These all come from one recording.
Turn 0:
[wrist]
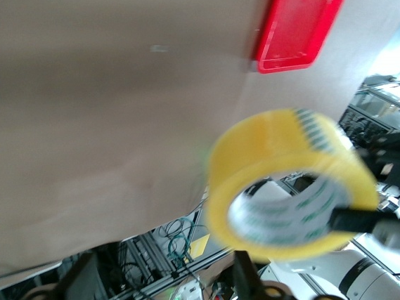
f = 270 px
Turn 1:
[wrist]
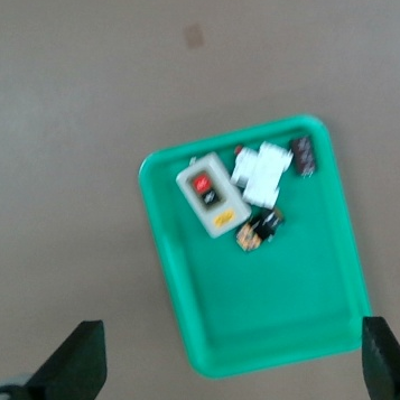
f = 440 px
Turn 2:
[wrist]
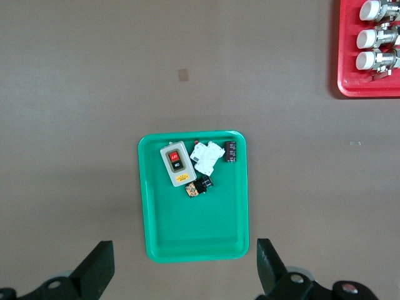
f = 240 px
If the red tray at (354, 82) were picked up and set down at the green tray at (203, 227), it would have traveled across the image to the left.
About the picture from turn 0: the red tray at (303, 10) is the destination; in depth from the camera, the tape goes farther
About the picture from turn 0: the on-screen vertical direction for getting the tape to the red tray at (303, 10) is up
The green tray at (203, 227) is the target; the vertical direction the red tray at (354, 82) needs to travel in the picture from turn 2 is down.
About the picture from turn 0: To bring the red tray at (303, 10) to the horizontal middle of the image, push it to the left.
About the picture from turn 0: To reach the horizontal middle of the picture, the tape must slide left.
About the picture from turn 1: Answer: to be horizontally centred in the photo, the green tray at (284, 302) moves left.
